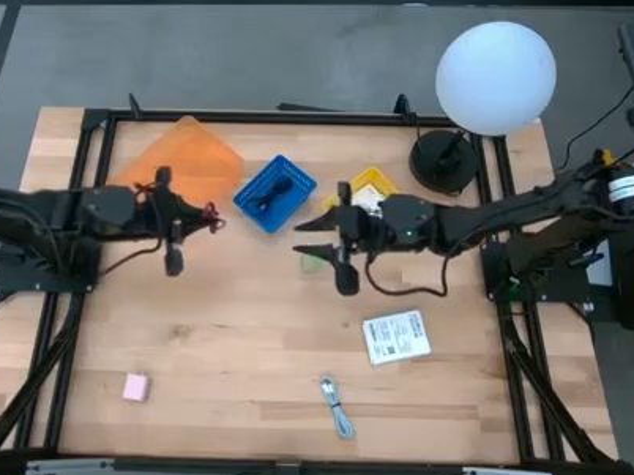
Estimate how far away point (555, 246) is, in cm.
83.8
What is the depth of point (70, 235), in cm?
75.8
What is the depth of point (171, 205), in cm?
77.5
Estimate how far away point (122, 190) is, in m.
0.734
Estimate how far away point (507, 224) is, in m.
0.745
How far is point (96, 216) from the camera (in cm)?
71.0
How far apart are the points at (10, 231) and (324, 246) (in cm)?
54.3
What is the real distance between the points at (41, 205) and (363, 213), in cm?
49.5
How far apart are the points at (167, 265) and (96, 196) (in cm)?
15.8
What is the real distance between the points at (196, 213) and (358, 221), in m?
0.278
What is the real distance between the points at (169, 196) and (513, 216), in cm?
51.5
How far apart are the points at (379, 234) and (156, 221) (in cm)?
35.1
